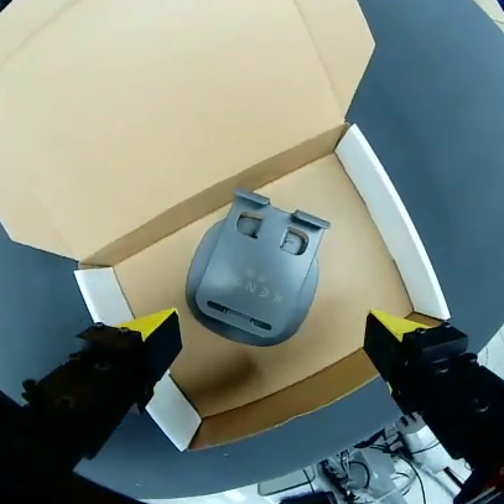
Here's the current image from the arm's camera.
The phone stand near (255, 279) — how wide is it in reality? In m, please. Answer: 0.082m
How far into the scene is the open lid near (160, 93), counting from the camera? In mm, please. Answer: 110mm
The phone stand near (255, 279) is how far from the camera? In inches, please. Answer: 5.7in
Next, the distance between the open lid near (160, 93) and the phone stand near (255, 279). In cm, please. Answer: 11.2cm
